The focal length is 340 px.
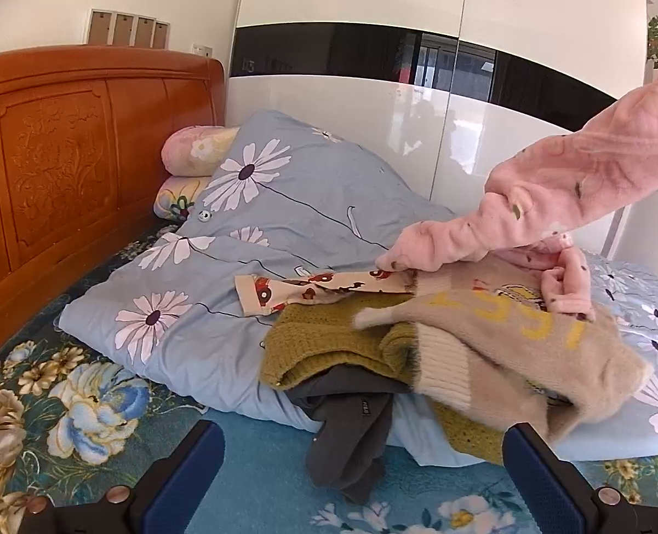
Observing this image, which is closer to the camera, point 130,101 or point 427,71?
point 130,101

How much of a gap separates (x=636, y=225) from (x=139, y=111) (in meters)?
3.81

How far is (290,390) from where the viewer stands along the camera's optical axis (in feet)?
1.14

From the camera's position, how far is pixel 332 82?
1407 mm

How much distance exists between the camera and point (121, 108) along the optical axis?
737 millimetres

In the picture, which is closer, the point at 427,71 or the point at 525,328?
the point at 525,328

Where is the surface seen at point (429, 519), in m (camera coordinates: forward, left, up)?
(0.282, -0.107, -0.274)

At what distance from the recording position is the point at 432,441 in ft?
1.09

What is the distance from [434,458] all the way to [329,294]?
31.1 centimetres

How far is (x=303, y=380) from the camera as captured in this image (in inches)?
13.75

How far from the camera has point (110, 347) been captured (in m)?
0.43

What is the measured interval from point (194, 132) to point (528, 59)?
1467mm

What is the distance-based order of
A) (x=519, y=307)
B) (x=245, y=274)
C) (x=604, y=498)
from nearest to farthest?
(x=604, y=498), (x=519, y=307), (x=245, y=274)

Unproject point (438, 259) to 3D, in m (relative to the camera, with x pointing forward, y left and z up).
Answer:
(0.449, -0.150, 0.013)

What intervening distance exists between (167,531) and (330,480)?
0.27m

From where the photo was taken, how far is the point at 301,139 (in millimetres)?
886

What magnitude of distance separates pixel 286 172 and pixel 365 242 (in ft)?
0.88

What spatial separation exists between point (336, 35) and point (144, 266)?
135.1cm

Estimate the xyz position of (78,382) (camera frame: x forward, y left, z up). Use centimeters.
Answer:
(41.2, 41.3, -16.2)

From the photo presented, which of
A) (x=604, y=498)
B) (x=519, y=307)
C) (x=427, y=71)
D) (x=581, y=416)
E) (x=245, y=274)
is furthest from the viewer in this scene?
(x=427, y=71)

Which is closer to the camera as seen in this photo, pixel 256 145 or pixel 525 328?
pixel 525 328

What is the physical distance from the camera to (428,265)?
46.4 cm

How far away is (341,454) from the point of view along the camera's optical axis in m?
0.29
